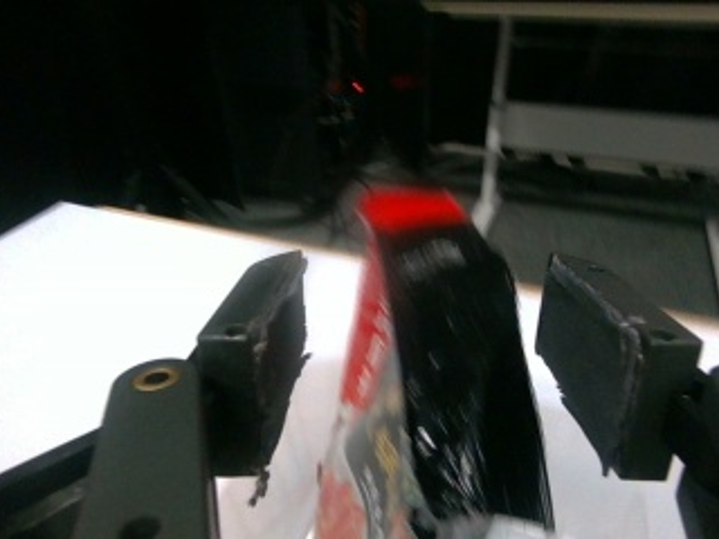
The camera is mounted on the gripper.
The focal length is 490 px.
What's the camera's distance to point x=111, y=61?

133.8 centimeters.

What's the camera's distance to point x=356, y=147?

209.0 centimeters.

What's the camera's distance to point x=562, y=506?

26.5 centimeters.

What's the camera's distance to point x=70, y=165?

139.3 centimeters.

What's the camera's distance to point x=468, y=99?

210.5 centimeters.

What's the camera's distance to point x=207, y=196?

165.3 centimeters.

